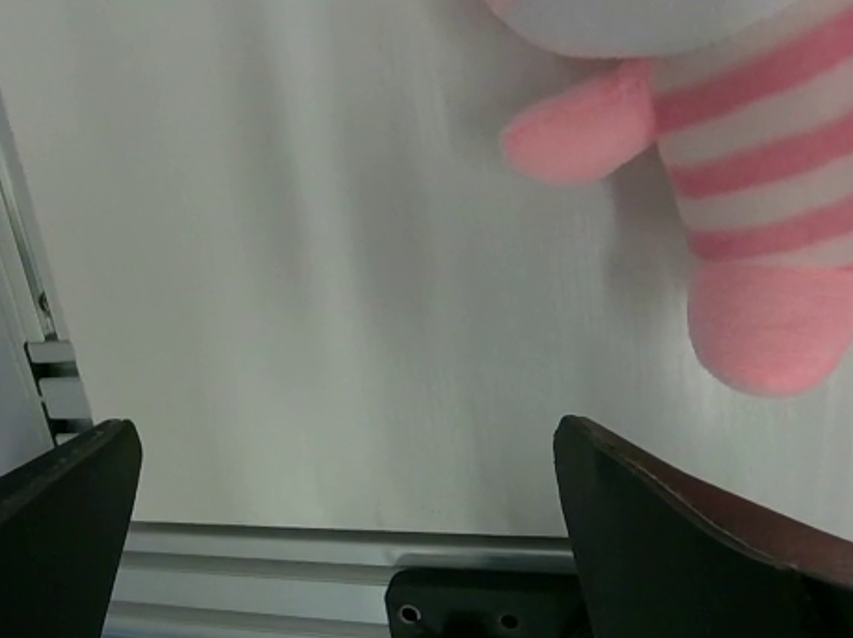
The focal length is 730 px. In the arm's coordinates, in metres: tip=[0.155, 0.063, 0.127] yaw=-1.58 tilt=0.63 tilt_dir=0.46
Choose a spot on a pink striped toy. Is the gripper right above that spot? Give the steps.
Pink striped toy: at (758, 17)
Spot straight below the gripper: (452, 297)
Gap right in the image ≈ 0.073 m
Gap up in the image ≈ 0.082 m
Image right, in the arm's axes = (cos(yaw), sin(yaw)) = (cos(-1.58), sin(-1.58)) = (-0.009, -1.000)
Image up, in the arm's axes = (-sin(yaw), cos(yaw)) = (1.000, -0.009)
Move = gap right × image right + gap up × image up = 0.073 × (-0.009, -1.000) + 0.082 × (1.000, -0.009) = (0.081, -0.074) m
Target = tip + move = (0.155, 0.063) + (0.081, -0.074) = (0.236, -0.011) m
Distance to move = √(0.081² + (-0.074)²) = 0.110 m
Lined up (within 0.02 m)? 0.110 ≥ 0.02, so no
